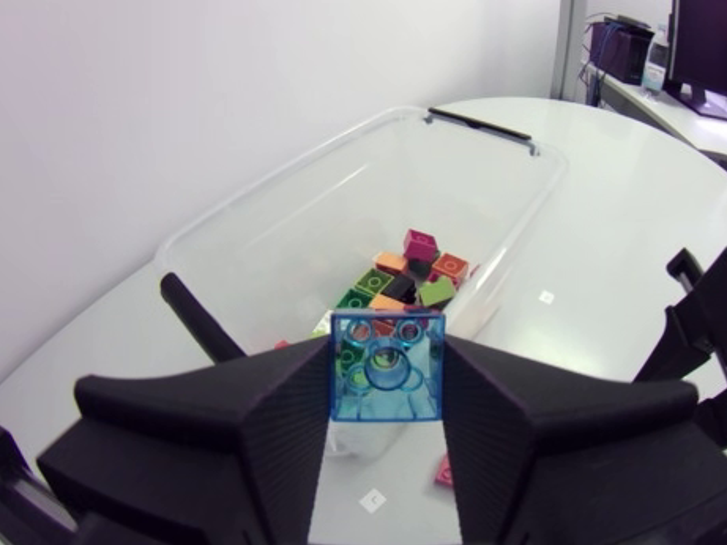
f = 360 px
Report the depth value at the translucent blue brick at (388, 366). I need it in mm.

97

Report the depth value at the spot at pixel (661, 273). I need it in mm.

360

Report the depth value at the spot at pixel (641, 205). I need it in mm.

457

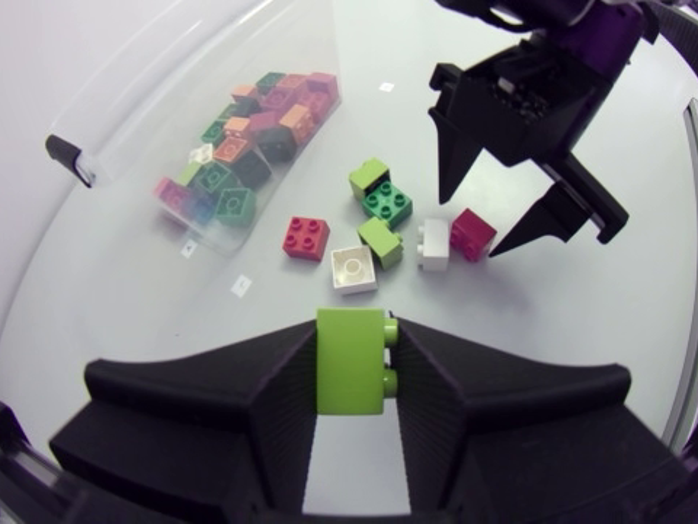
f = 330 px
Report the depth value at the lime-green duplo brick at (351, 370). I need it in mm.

88

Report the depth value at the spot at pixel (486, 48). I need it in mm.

362

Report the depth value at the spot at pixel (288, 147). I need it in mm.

311

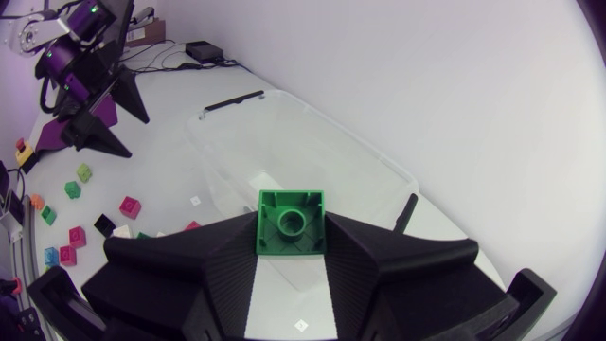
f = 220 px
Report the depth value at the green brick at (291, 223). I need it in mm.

100

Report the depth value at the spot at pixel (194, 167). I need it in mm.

424

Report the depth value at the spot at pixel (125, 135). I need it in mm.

436

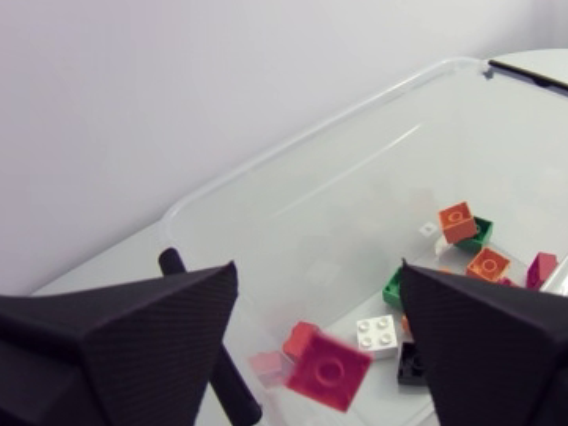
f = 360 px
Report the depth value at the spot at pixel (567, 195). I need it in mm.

223

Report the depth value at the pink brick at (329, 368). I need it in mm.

156

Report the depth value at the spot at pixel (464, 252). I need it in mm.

325

